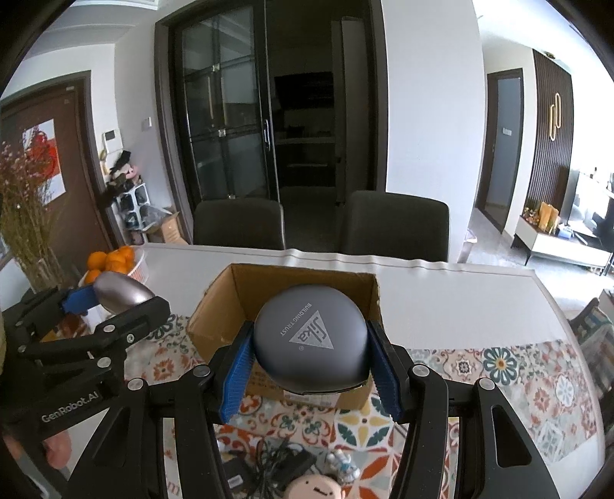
Prompt: What depth does the camera see the spot at pixel column 278, row 423 at?
Response: approximately 0.29 m

Prompt: What is the true 3D distance from the spot at pixel column 497, row 248 to the spot at pixel column 383, row 276?
Response: approximately 2.33 m

Prompt: How far is the spot at pixel column 278, row 423 located from the spot at pixel column 181, row 213?
Response: approximately 1.84 m

Prompt: Say whether the spot at pixel column 210, row 264 sits closer to the lens than the spot at pixel column 181, row 213 does. Answer yes or no.
Response: yes

Prompt: the spot at pixel column 383, row 276 or the spot at pixel column 220, row 128 nearer to camera
Response: the spot at pixel column 383, row 276

